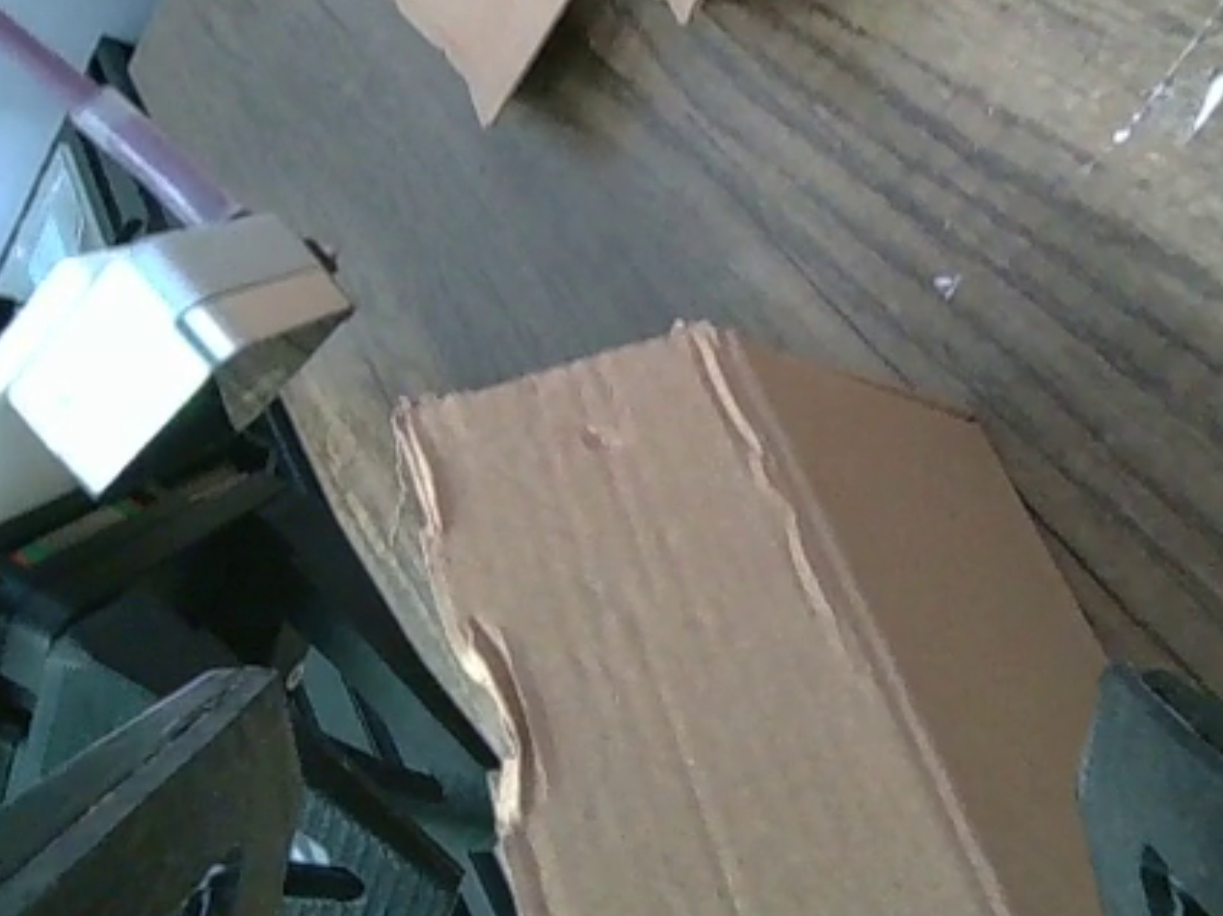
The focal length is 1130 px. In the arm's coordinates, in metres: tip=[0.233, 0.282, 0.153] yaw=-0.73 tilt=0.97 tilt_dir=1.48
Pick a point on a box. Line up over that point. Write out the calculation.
Box: pixel (764, 706)
Where the gripper would land: (1215, 695)
Error right in the picture ≈ -0.021 m
Error up in the picture ≈ 0.000 m
Picture right, in the arm's axes = (cos(yaw), sin(yaw)) = (cos(-0.73), sin(-0.73)) = (0.745, -0.667)
Picture up, in the arm's axes = (-sin(yaw), cos(yaw)) = (0.667, 0.745)
Move = error right × picture right + error up × picture up = -0.021 × (0.745, -0.667) + 0.000 × (0.667, 0.745) = (-0.016, 0.014) m
New position = tip + move = (0.233, 0.282) + (-0.016, 0.014) = (0.217, 0.296) m
Distance to move = √((-0.016)² + 0.014²) = 0.021 m
Lined up before moving (within 0.02 m)? 0.021 ≥ 0.02, so no
